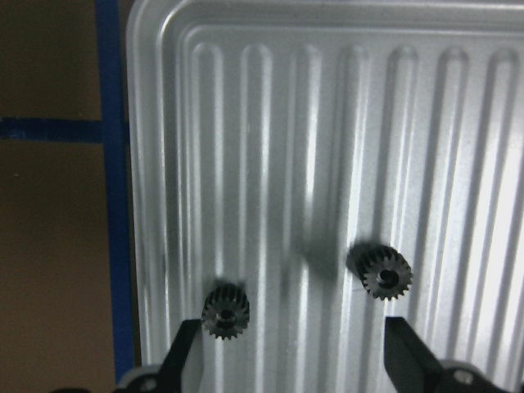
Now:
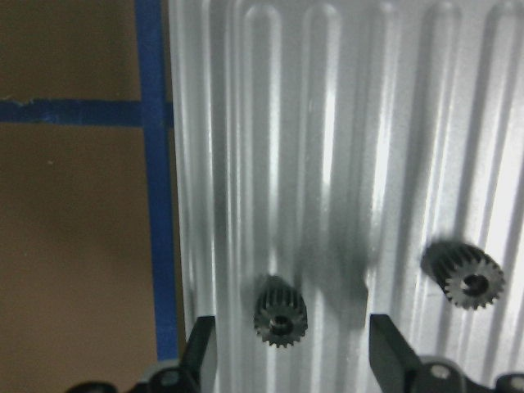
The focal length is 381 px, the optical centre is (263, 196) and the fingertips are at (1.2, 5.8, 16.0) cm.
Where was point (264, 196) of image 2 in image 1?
[211, 204]
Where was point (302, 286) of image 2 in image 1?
[245, 285]
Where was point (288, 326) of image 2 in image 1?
[232, 320]
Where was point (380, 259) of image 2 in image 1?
[311, 259]
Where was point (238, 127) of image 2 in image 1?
[188, 144]
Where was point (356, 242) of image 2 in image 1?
[291, 244]
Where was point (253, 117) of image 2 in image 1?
[200, 136]
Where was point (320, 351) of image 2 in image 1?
[263, 344]
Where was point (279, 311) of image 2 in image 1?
[224, 306]
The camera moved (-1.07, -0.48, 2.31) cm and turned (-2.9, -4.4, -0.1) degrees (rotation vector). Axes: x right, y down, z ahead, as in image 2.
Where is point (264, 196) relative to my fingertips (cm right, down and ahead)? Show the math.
Same point in image 1: (211, 204)
Lens distortion: small
Corrected for the turn = (211, 204) rotated by (2.9, 4.4, 0.1) degrees = (241, 185)
Disparity in x = 241 - 264 = -23 px
Pixels from centre = 241 - 263 = -22 px
Depth = (focal length * move right - pixels from centre * move ahead) / disparity = (381 * (-1.07) - (-22) * 2.31) / (-23) = (-407.67 - (-50.82)) / (-23) = -356.85 / (-23) = 15.5 cm
Right of the camera = (x - centre x) * depth / focal length = (264 - 263) * 15.5 / 381 = 0.0 cm
Down from the camera = (y - centre y) * depth / focal length = (196 - 196) * 15.5 / 381 = 0.0 cm
Offset = (right, down, depth) - fingertips = (0.0, 0.0, 15.5) - (1.2, 5.8, 16.0) = (-1.2, -5.8, -0.5) cm
Would the fingertips close on that exact spot? no
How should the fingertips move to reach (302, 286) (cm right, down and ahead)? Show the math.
Same point in image 1: (245, 285)
Lens distortion: small
Corrected for the turn = (245, 285) rotated by (2.9, 4.4, 0.1) degrees = (274, 265)
Disparity in x = 274 - 302 = -28 px
Pixels from centre = 274 - 263 = 11 px
Depth = (focal length * move right - pixels from centre * move ahead) / disparity = (381 * (-1.07) - 11 * 2.31) / (-28) = (-407.67 - 25.41) / (-28) = -433.08 / (-28) = 15.5 cm
Right of the camera = (x - centre x) * depth / focal length = (302 - 263) * 15.5 / 381 = 1.6 cm
Down from the camera = (y - centre y) * depth / focal length = (286 - 196) * 15.5 / 381 = 3.7 cm
Offset = (right, down, depth) - fingertips = (1.6, 3.7, 15.5) - (1.2, 5.8, 16.0) = (0.4, -2.1, -0.5) cm
Would the fingertips close on that exact spot? no
